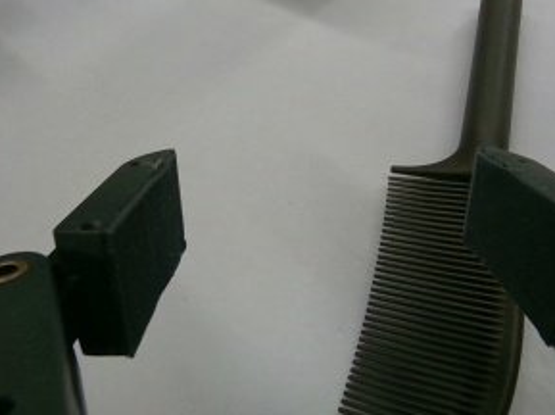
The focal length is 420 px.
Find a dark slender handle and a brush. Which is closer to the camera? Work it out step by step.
Dark slender handle: at (488, 104), depth ≈ 17.9 cm
Brush: at (434, 362), depth ≈ 13.9 cm
Comparison: 13.9 < 17.9
Answer: brush
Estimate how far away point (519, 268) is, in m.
0.085
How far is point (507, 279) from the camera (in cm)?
8.9
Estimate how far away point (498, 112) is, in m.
0.177
